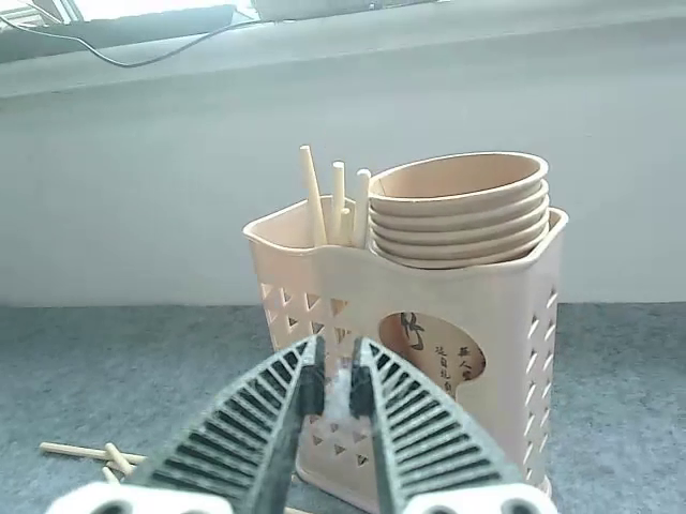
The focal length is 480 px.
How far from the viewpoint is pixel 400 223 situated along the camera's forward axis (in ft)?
0.587

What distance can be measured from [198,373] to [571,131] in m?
0.380

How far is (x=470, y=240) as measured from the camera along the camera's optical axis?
17.2cm

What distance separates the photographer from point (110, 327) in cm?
52.7

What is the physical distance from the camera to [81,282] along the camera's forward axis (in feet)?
1.926

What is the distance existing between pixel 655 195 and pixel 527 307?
0.999 feet

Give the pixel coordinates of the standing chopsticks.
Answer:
[333, 197]

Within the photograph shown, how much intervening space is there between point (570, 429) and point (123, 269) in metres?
0.491

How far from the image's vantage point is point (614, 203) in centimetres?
42.3

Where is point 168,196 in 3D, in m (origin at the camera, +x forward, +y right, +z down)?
(0.518, -0.199, -0.066)

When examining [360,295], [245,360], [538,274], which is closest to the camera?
[538,274]

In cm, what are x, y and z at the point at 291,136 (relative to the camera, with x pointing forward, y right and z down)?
(46.4, -6.2, -11.7)

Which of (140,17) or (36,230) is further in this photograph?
(36,230)

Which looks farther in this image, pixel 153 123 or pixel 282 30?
pixel 153 123

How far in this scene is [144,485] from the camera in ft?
0.252

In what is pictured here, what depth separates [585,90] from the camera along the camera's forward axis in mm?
394

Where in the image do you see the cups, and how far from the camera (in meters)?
(461,205), 0.167 meters

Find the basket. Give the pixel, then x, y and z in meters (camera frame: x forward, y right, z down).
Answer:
[429,322], at (0.198, 0.030, 0.027)

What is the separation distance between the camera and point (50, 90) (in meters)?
0.480

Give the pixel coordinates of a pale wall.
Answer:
(162, 182)

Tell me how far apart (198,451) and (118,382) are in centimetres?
38.6
